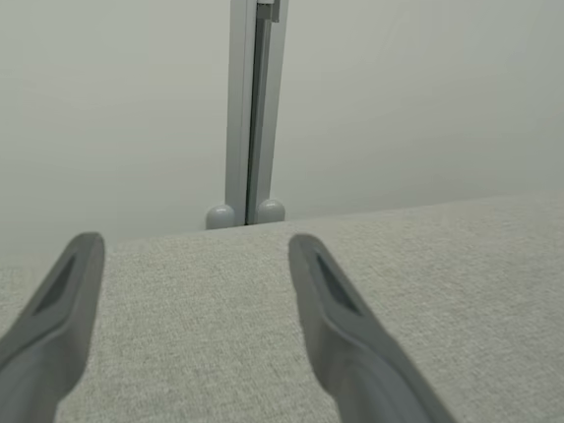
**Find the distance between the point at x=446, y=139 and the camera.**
Around 71.3 centimeters

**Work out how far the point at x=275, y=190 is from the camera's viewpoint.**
Around 65.7 centimeters

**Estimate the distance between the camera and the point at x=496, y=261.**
Around 31.2 centimeters

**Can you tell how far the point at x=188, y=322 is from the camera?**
Around 23.2 centimeters

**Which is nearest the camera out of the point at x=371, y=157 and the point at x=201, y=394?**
The point at x=201, y=394

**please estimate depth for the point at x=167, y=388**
Around 19.2 centimeters

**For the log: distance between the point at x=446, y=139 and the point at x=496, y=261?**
Around 43.3 centimeters

